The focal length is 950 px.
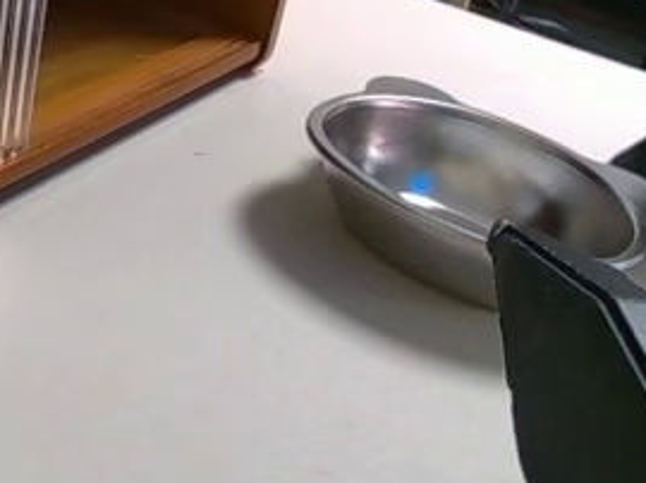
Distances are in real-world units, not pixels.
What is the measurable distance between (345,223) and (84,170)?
4.36 inches

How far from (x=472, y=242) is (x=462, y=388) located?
54 mm

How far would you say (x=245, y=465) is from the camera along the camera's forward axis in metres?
0.275

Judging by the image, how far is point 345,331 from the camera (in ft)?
1.131

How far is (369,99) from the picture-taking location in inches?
17.04

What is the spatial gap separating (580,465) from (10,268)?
257 mm

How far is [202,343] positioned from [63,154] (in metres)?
0.106

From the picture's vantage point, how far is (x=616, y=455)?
89mm

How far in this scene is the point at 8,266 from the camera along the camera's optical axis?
317mm

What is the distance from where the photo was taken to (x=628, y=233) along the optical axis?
0.386 meters

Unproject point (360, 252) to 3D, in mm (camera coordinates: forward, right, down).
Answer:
(391, 14, 4)

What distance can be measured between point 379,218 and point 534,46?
38.7cm

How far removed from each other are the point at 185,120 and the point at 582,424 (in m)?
0.372

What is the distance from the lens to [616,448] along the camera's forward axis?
89 mm

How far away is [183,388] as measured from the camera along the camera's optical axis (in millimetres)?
294

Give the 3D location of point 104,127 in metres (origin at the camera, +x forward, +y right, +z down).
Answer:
(0.390, -0.093, -0.048)

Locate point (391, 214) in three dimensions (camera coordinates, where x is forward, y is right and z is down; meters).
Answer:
(0.368, 0.025, -0.011)

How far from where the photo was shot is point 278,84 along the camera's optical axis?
51.4 cm
